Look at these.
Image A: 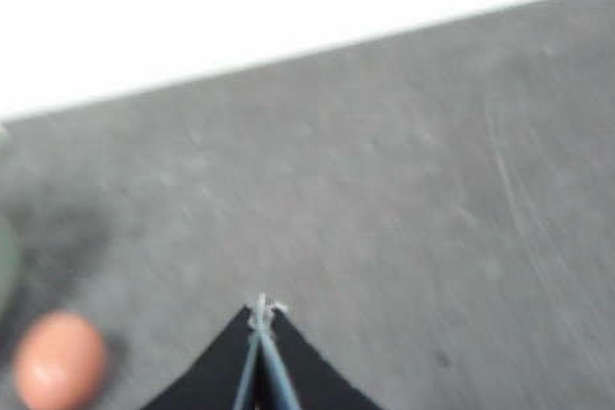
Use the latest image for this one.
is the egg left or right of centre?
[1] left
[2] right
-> [1]
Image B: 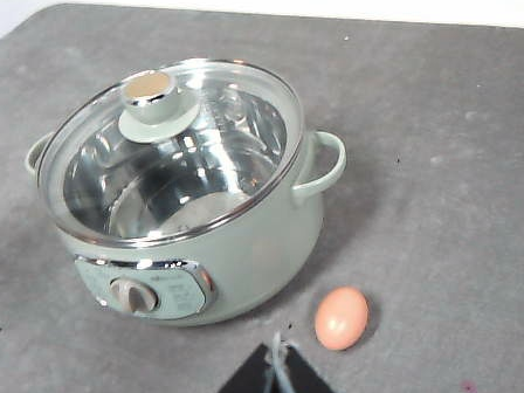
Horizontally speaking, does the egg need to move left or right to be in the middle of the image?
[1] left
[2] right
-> [1]
